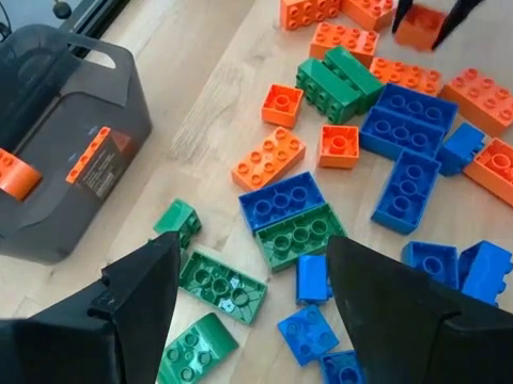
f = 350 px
Question: If this photo were flipped top-to-bottom, which side of the green studded plastic brick seen at (213, 282) would the green block seen at (331, 95) be on: left or right?
A. right
B. left
Answer: A

Question: Measuring distance in pixels from the image's bottom edge, which of the green block seen at (331, 95) or the green studded plastic brick seen at (213, 282) is farther?
A. the green block
B. the green studded plastic brick
Answer: A

Question: To guide a person at the camera from the green block seen at (331, 95) to the green studded plastic brick seen at (213, 282), do I say go left or right?
A. right
B. left
Answer: B

